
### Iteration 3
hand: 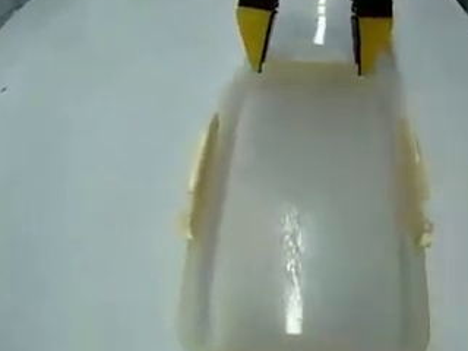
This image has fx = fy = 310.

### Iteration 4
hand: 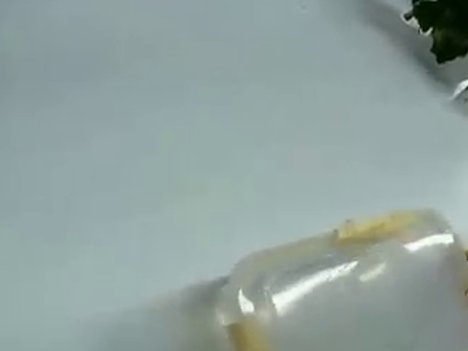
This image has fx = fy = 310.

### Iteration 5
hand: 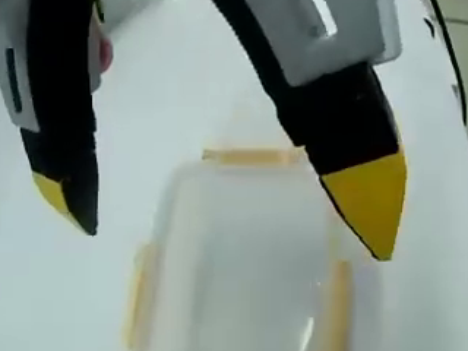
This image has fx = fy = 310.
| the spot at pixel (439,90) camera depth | 10.1 inches |
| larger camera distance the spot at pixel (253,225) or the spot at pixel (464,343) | the spot at pixel (253,225) |
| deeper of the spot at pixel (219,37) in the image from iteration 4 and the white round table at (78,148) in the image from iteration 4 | the spot at pixel (219,37) in the image from iteration 4 |
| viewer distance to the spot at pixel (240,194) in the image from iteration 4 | 9.0 inches |
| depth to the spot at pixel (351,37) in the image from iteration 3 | 9.3 inches |
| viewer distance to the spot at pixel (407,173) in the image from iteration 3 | 6.1 inches |
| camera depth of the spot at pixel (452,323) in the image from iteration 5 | 6.1 inches |
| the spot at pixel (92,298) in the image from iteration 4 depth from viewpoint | 6.3 inches |
